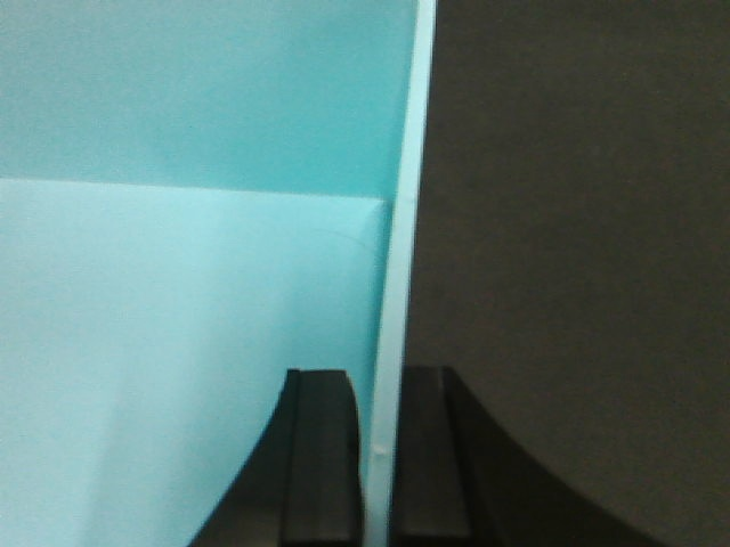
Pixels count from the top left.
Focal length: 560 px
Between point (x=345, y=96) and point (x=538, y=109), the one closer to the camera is point (x=345, y=96).
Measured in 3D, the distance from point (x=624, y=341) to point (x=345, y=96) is 0.37 m.
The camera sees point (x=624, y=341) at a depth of 0.48 m.
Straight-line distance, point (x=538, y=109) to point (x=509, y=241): 0.20 m.
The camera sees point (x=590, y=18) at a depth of 0.74 m.
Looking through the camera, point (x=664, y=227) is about 0.56 m away.
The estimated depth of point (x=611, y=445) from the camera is 0.45 m.
